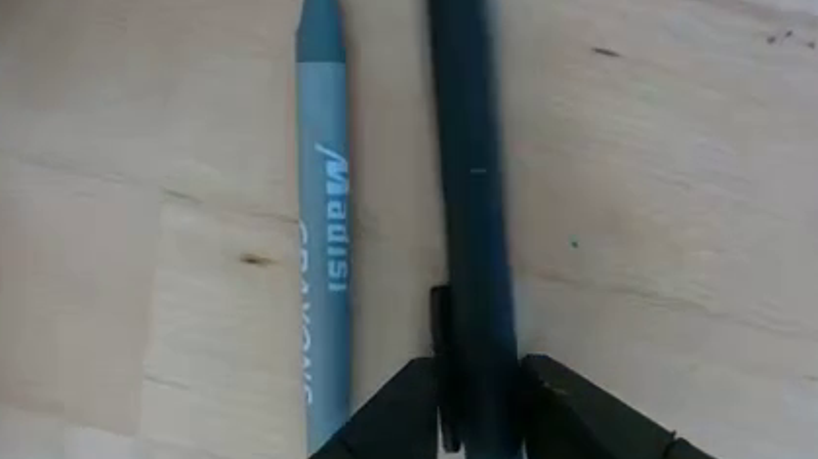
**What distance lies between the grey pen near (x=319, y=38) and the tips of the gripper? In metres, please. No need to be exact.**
0.06

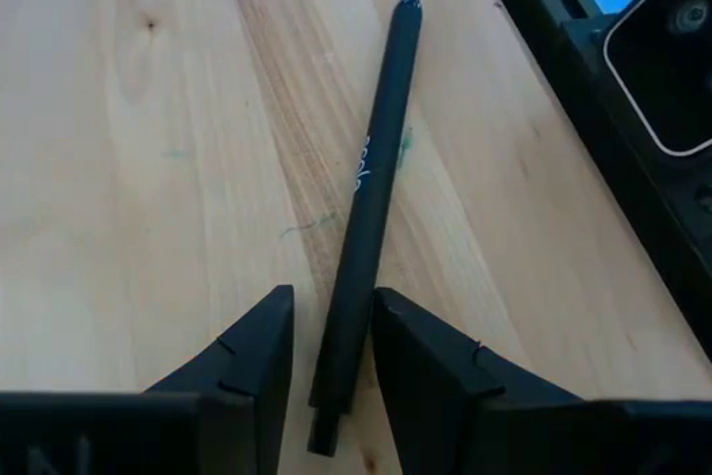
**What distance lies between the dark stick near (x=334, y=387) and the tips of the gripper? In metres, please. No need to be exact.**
0.02

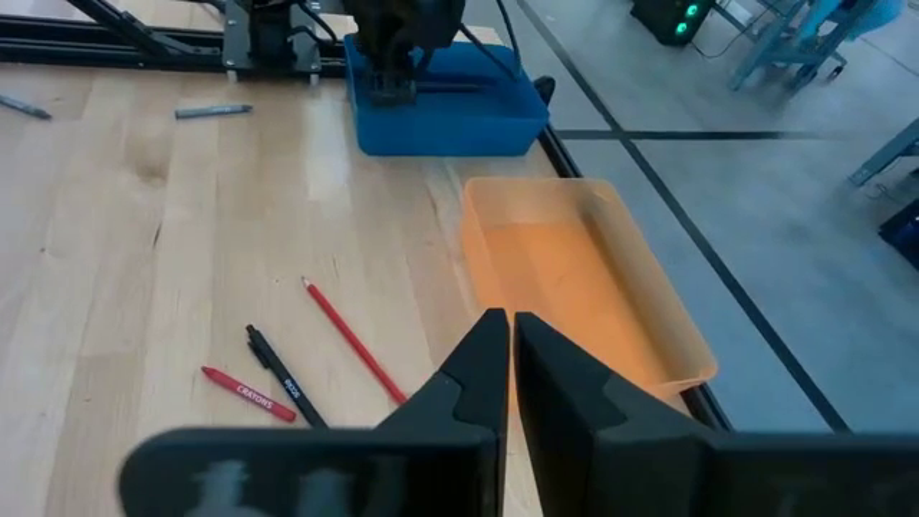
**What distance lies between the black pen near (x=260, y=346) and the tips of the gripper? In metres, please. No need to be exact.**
0.35

